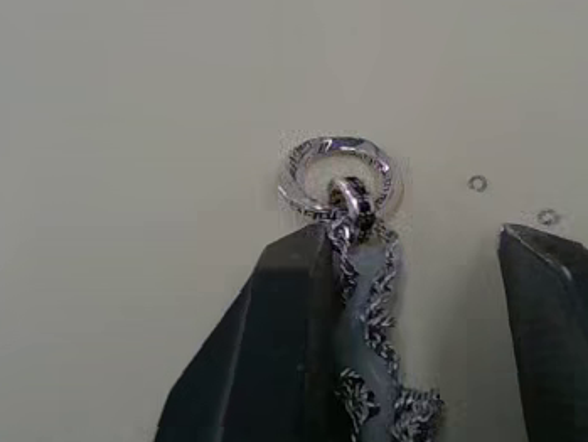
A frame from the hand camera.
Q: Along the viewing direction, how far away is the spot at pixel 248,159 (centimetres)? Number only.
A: 11.7
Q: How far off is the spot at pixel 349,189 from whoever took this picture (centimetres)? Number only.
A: 10.7
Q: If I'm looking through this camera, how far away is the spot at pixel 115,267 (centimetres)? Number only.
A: 10.5
